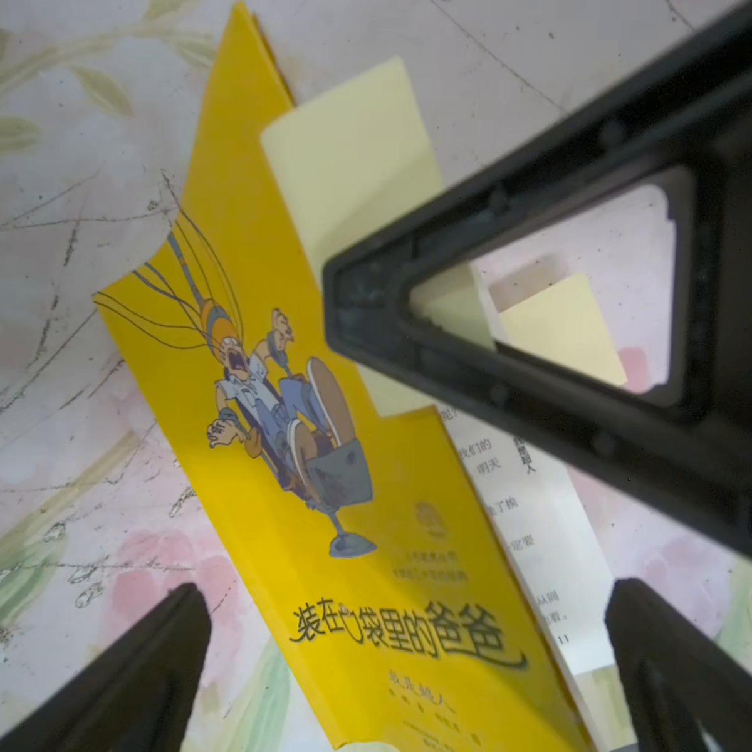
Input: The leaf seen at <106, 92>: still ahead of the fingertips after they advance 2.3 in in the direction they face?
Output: yes
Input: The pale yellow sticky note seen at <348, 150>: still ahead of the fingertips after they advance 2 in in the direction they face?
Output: no
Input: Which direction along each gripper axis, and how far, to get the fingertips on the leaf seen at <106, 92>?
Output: 4.9 in to the left, 4.1 in up, 5.5 in forward
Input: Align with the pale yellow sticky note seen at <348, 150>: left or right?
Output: left
